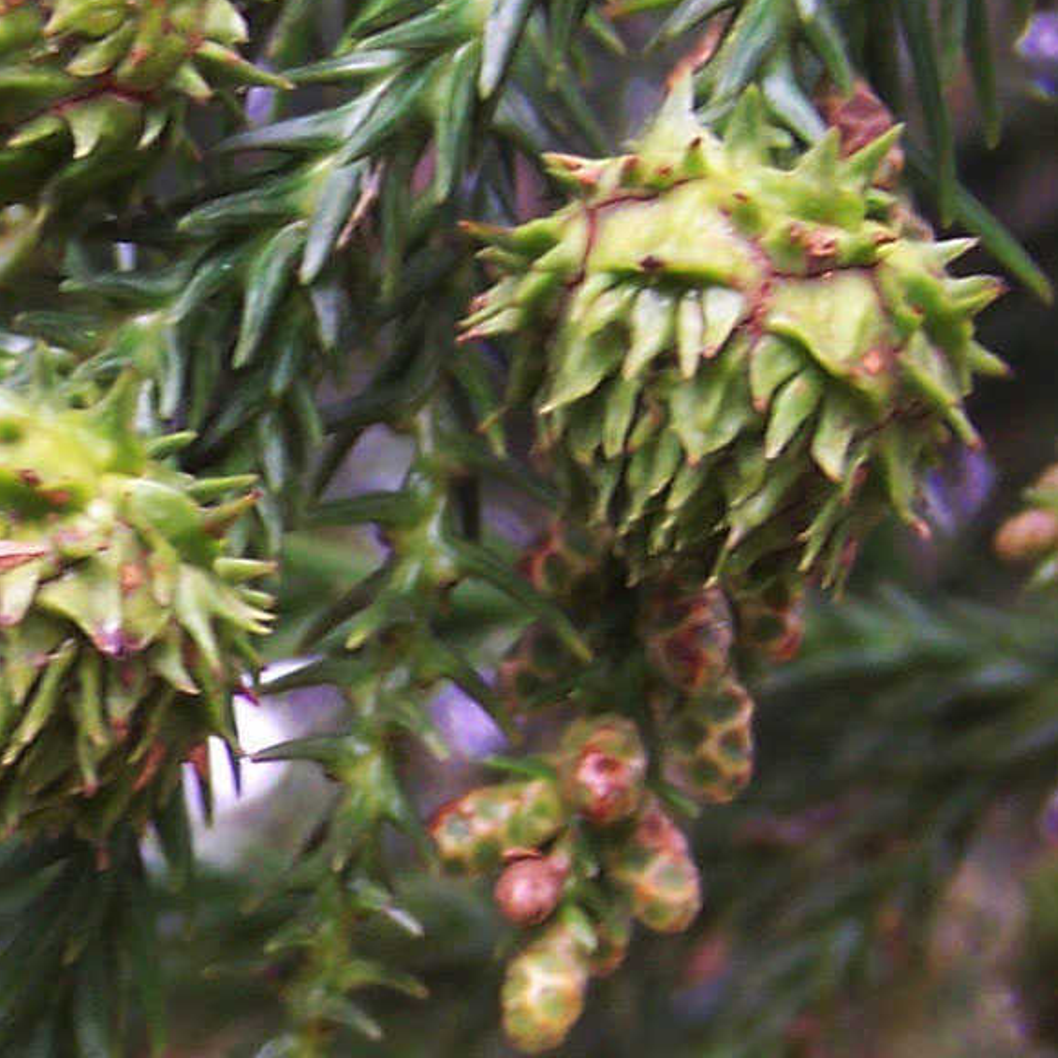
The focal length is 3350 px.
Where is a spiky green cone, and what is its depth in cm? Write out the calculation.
Position in the image: (733, 350)
Edges: (487, 251), (967, 434)
Span in the image = sqrt((967 - 487)^2 + (434 - 251)^2) = 514 px
Actual span ≈ 1.9 cm
Distance from the camera = focal length * actual span / span in the image = 3350 * 1.9 / 514 = 12.4 cm
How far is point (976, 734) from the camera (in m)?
0.190
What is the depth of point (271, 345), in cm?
13.4
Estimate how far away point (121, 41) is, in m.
0.127
